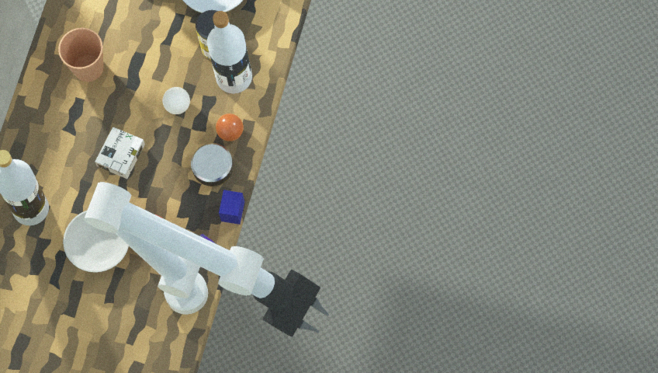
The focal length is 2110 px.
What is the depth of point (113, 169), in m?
4.330
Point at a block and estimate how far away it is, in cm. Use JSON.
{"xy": [231, 207], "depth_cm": 426.2}
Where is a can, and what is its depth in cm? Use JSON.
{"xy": [212, 164], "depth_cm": 431.5}
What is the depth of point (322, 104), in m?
5.380
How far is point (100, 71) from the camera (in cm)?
441.2
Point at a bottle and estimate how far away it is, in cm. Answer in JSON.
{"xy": [229, 55], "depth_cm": 422.3}
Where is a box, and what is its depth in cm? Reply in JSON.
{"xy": [119, 152], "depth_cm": 434.0}
